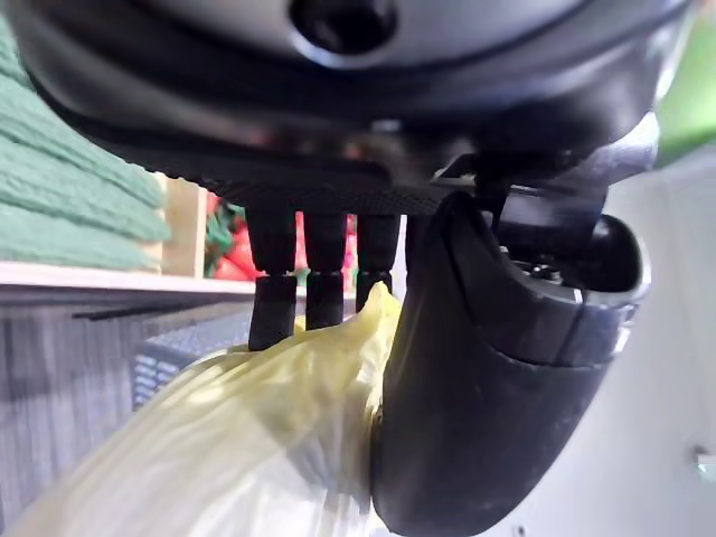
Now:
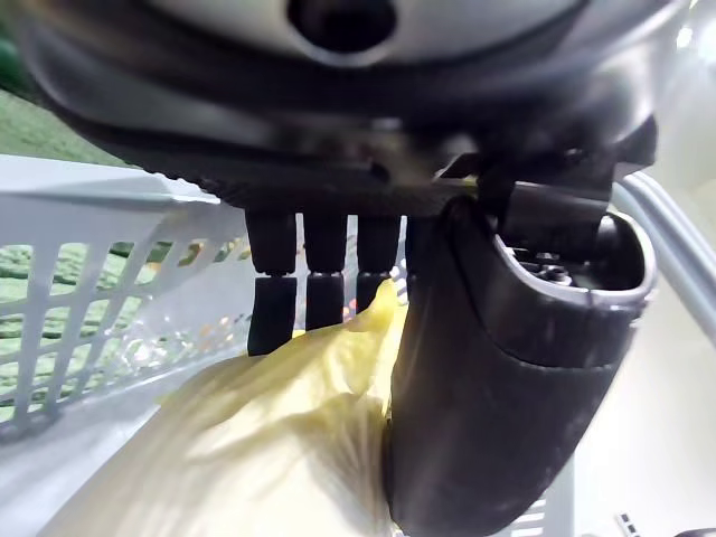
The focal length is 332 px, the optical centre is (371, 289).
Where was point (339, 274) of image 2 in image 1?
on the gripper
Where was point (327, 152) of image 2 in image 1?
on the gripper
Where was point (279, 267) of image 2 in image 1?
on the gripper
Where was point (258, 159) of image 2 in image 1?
on the gripper
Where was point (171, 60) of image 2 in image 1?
on the gripper
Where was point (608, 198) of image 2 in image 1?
on the gripper
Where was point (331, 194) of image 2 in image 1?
on the gripper
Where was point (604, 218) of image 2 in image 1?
on the gripper
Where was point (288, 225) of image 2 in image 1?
on the gripper
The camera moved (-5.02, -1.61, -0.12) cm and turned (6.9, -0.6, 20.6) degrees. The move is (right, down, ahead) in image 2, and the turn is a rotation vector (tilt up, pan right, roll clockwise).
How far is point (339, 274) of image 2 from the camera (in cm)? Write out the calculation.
In image 1: it moves with the camera, so can't triangulate
Depth by eye ≈ 14.4 cm
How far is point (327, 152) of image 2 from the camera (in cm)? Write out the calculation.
In image 1: it moves with the camera, so can't triangulate
Depth by eye ≈ 4.8 cm
